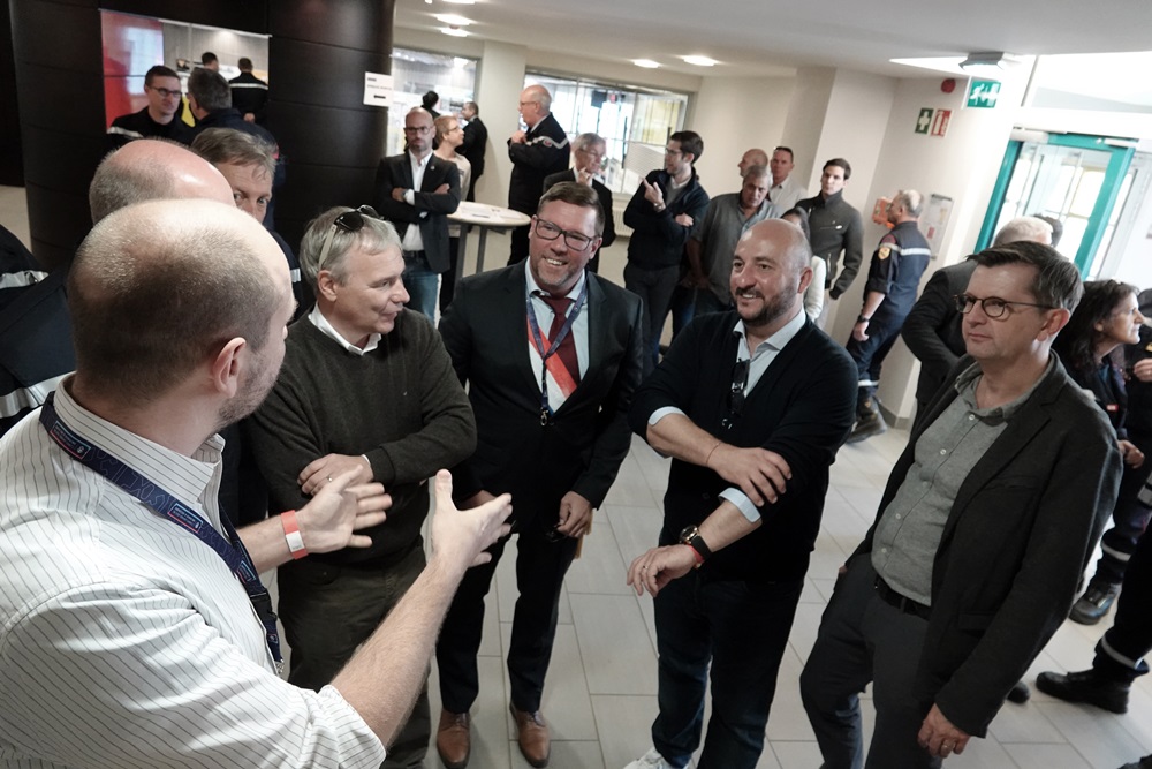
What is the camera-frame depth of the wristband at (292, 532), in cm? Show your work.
Edge pixels: (286, 511), (300, 558)
True size across the view ≈ 7.0 cm
Apparent size = √((300 − 286)² + (558 − 511)²) = 49 px
Focal length ≈ 770 px
Distance from the camera = focal length × true size / apparent size = 770 × 7.0 / 49 = 110.0 cm
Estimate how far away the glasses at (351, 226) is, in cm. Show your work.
Edge pixels: (317, 269), (380, 216)
True size across the view ≈ 16.1 cm
Apparent size = √((380 − 317)² + (269 − 216)²) = 82 px
Distance from the camera = focal length × true size / apparent size = 770 × 16.1 / 82 = 151.2 cm
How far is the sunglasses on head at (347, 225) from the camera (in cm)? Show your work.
Edge pixels: (317, 269), (379, 216)
True size across the view ≈ 16.0 cm
Apparent size = √((379 − 317)² + (269 − 216)²) = 82 px
Distance from the camera = focal length × true size / apparent size = 770 × 16.0 / 82 = 150.2 cm
